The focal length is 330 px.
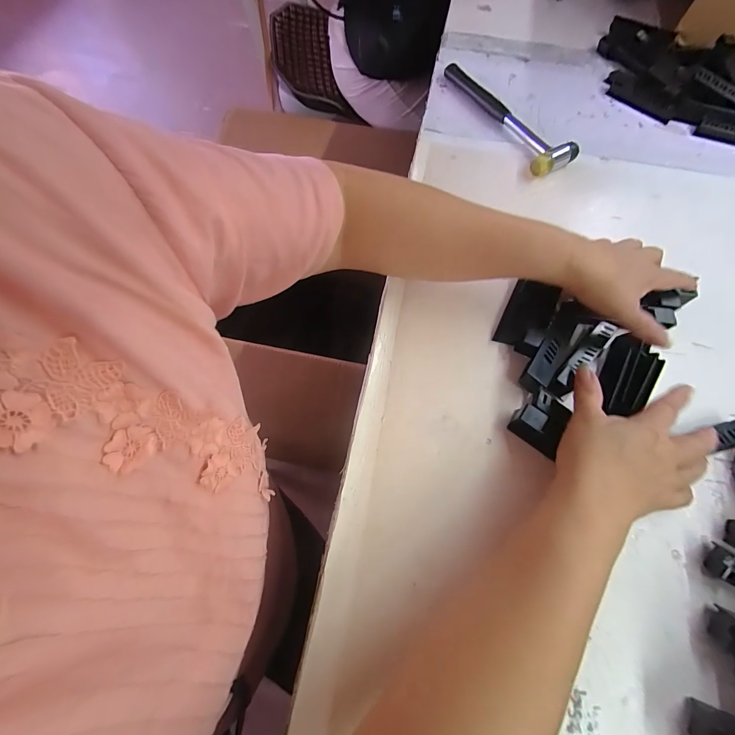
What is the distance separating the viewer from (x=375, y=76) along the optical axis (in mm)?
770

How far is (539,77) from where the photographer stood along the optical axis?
509mm

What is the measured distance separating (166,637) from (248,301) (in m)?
0.23

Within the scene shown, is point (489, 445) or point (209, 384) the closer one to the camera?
point (209, 384)

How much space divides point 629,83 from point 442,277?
486mm

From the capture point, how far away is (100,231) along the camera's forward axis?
5.77 inches

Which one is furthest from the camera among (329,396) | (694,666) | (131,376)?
(329,396)

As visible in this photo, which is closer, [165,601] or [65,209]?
[65,209]

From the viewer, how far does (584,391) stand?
279mm

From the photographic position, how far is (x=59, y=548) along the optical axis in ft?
0.49

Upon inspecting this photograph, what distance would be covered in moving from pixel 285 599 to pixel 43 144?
44.9 cm

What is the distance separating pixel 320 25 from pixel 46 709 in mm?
1368

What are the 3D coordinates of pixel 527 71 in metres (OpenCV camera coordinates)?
(0.246, -0.457, 0.513)

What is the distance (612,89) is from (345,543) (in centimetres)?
70.4

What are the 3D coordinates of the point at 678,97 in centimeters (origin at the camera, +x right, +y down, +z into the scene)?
(43.7, -37.8, 46.8)

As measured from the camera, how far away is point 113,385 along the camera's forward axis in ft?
0.55

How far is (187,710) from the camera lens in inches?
7.11

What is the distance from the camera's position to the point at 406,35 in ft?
2.29

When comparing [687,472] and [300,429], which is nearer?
[687,472]

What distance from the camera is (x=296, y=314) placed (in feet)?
2.46

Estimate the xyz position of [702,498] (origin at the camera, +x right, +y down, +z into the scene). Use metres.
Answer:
(0.287, 0.112, 0.285)

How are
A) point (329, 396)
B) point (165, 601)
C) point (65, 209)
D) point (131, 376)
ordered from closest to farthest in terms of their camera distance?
1. point (65, 209)
2. point (131, 376)
3. point (165, 601)
4. point (329, 396)

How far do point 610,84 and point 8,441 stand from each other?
76.5 centimetres
